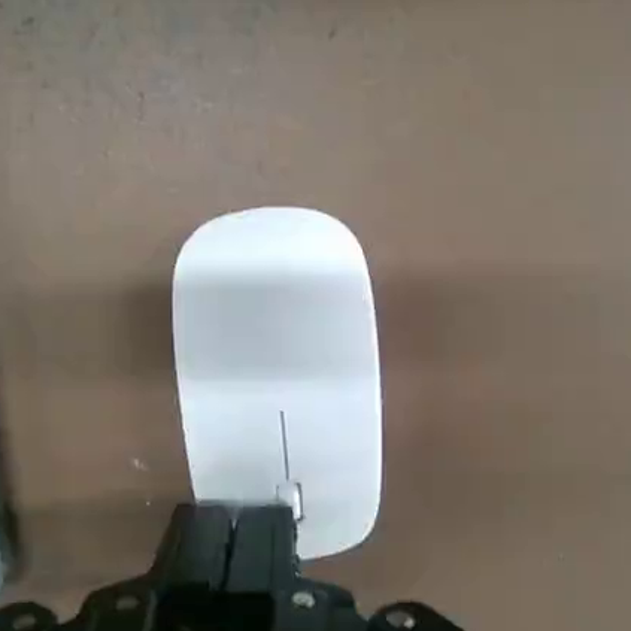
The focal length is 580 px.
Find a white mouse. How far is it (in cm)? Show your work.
Pixel: (275, 321)
Edge pixels: (179, 391), (380, 376)
Apparent size = √((380 − 179)² + (391 − 376)²) = 202 px
Actual size ≈ 6.0 cm
Distance = focal length × actual size ÷ apparent size = 580 × 6.0 ÷ 202 = 17.2 cm
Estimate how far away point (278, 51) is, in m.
0.16
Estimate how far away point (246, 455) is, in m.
0.17
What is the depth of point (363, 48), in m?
0.16
